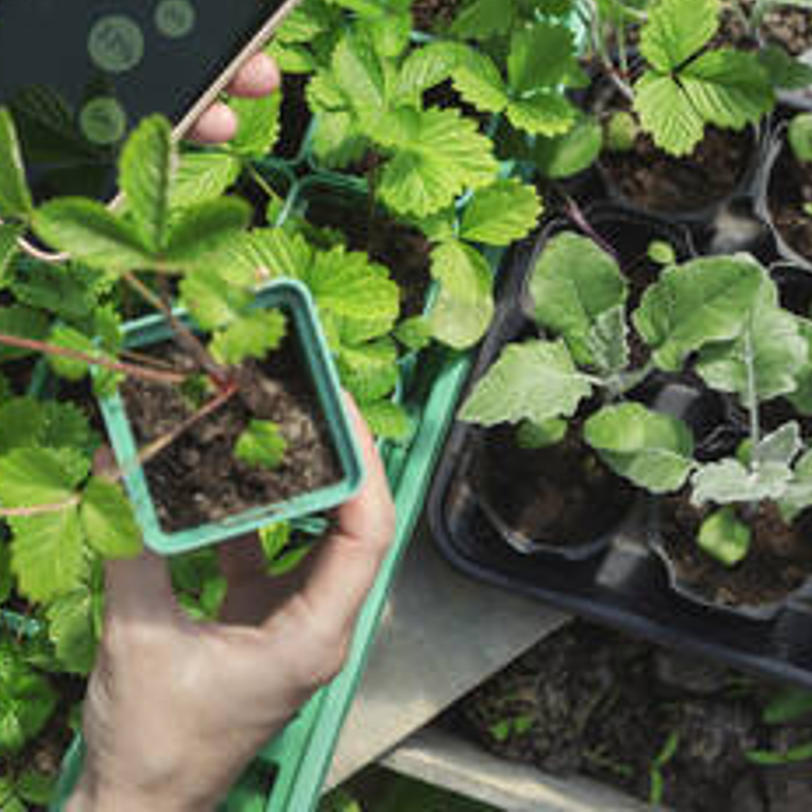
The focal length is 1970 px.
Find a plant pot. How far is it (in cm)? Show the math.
Position in the image: (320, 404)
Edge pixels: (141, 519), (330, 355)
Size in pixels = sqrt((330 - 141)**2 + (519 - 355)**2) = 250 px
True size ~ 8.3 cm
Depth = focal length * true size / size in pixels = 1970 * 8.3 / 250 = 65.4 cm
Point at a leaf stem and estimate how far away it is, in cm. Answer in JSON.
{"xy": [26, 344], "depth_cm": 62.0}
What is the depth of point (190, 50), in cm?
73.3
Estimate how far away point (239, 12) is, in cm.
72.9
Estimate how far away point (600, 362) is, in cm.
74.1
